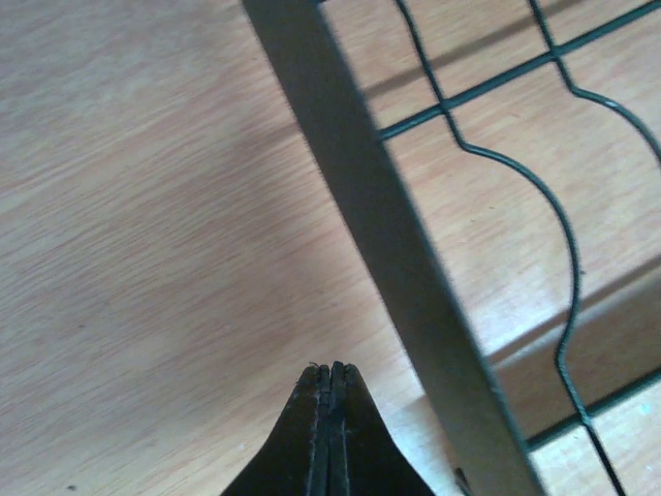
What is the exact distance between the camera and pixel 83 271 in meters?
0.117

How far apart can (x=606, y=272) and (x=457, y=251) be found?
53 millimetres

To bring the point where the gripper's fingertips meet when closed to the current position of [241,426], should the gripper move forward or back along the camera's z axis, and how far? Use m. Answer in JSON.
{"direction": "forward", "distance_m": 0.026}

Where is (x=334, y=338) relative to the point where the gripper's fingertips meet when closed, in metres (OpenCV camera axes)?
(0.001, -0.005, 0.029)

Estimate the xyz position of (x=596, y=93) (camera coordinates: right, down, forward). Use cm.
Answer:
(8.9, -5.0, 13.2)

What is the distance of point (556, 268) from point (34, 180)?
0.162m

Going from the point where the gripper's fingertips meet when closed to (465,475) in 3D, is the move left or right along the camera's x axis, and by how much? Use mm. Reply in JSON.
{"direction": "right", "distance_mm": 42}

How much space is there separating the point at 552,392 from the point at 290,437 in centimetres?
10.6

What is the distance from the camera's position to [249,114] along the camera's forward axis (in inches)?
4.76

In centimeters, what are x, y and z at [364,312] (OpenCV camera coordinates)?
(1.1, 2.1, 12.5)

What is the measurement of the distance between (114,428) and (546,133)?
16.2 centimetres

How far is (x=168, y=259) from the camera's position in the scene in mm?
119

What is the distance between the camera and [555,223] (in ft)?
0.430

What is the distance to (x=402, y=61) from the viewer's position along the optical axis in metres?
0.126

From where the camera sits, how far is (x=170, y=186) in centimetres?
11.9

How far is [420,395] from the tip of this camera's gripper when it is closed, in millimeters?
45

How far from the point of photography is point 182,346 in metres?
0.120

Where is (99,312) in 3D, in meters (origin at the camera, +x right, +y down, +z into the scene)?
(-0.067, 0.020, 0.117)

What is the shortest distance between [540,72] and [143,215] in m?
0.133

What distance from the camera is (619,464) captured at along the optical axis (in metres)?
0.133

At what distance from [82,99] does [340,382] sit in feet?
0.353

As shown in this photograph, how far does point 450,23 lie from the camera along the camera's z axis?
12.7 centimetres
